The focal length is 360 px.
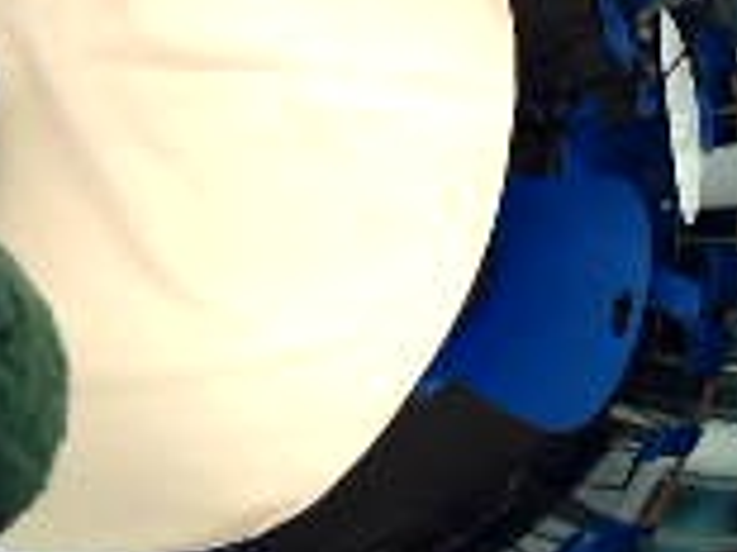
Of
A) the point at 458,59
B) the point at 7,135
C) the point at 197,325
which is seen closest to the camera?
the point at 7,135

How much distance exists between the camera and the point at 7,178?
0.13m

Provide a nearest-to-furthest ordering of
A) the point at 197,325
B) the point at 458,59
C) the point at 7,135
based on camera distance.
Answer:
the point at 7,135
the point at 197,325
the point at 458,59

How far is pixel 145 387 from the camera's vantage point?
21.9cm

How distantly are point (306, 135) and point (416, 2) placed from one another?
0.18m

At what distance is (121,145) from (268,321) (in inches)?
6.28

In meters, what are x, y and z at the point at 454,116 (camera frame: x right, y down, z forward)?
(0.090, -0.151, 0.331)

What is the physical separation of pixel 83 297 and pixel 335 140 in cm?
20.8

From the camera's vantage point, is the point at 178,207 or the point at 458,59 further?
the point at 458,59

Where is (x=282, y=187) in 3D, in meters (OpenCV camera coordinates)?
(-0.059, -0.060, 0.242)

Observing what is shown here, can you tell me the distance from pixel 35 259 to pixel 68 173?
0.186ft

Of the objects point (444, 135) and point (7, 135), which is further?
point (444, 135)

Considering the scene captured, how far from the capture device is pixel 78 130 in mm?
151

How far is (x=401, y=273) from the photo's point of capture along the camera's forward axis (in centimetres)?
33.3

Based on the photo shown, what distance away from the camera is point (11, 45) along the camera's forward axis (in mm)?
108

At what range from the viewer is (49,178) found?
0.15 m

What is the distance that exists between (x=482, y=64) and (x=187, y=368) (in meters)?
0.40

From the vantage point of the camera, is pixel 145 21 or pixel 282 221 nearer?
pixel 145 21

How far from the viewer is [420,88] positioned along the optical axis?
0.30 meters

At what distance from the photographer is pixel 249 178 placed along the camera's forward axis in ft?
0.74

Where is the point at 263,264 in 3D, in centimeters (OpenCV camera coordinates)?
(-7.3, -0.6, 24.9)

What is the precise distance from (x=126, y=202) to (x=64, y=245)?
47 mm

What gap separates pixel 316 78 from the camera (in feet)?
0.77
